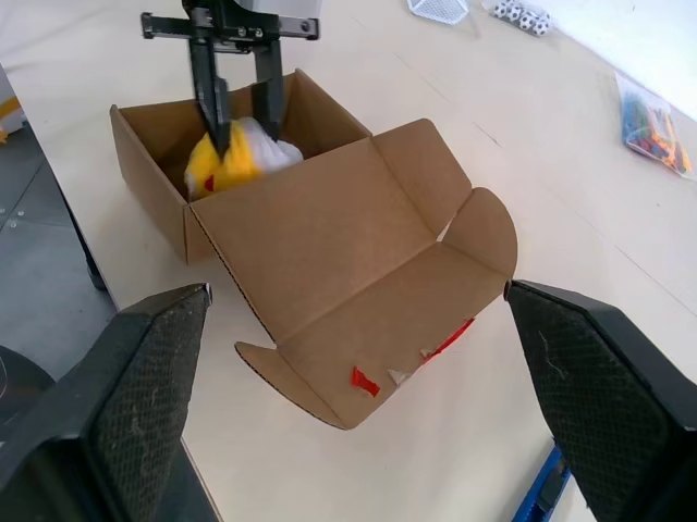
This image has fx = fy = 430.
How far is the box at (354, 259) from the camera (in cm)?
26.0
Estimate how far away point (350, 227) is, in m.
0.28
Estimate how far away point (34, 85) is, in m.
0.35
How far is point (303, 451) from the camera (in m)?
0.22
